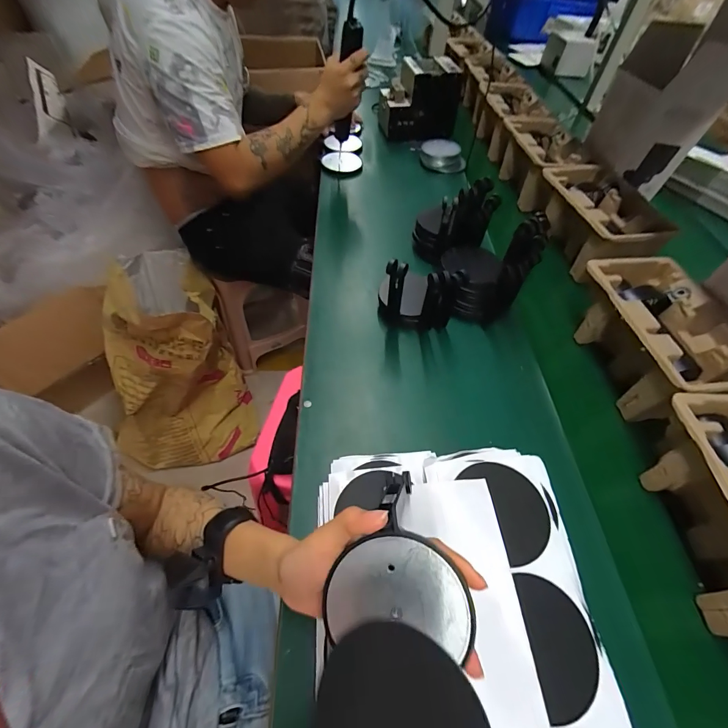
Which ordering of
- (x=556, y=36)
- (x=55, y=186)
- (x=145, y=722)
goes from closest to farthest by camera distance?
(x=145, y=722) → (x=55, y=186) → (x=556, y=36)

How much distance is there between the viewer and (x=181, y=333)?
85.4 cm

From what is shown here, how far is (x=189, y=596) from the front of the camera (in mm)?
284

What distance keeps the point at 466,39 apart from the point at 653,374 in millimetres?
1398

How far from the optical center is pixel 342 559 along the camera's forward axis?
24.8 cm

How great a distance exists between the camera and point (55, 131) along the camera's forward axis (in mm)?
1204

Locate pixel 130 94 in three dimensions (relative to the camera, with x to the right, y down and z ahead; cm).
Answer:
(-47.3, -54.6, 71.5)

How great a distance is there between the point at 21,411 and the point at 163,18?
2.261 feet

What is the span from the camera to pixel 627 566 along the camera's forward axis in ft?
1.424

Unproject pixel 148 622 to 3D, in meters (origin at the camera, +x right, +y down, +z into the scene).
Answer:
(-0.173, 0.207, 0.284)

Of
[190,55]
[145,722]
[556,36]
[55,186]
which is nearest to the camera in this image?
[145,722]

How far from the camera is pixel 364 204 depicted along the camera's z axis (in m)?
0.814

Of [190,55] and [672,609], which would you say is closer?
[672,609]

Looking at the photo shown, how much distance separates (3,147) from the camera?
3.817 feet

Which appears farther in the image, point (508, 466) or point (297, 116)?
point (297, 116)

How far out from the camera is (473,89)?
1.097m

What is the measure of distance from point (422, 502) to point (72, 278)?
120.7 centimetres

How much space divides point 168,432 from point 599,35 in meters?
1.909

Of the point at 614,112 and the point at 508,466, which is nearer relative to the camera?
the point at 508,466

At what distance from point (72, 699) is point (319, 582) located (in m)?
0.157

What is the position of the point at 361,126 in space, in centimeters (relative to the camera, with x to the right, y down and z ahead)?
(-0.6, -66.1, 98.4)

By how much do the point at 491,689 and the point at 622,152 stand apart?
86.2 centimetres

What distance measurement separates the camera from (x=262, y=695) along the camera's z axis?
1.295 ft
